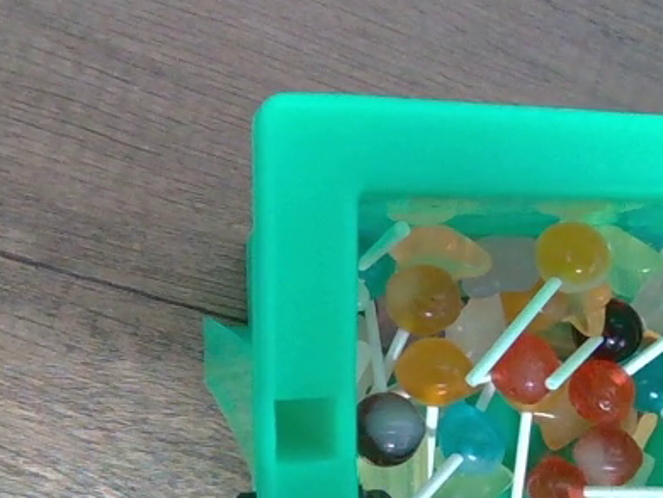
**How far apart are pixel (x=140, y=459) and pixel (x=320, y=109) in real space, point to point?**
Roughly 10.0 cm.

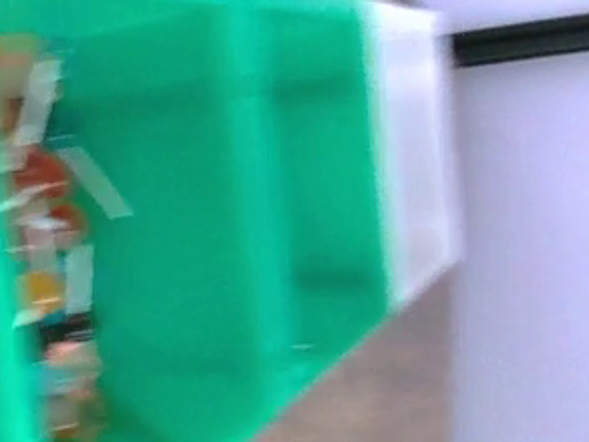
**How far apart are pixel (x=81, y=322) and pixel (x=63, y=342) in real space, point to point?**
Roughly 1.0 cm.

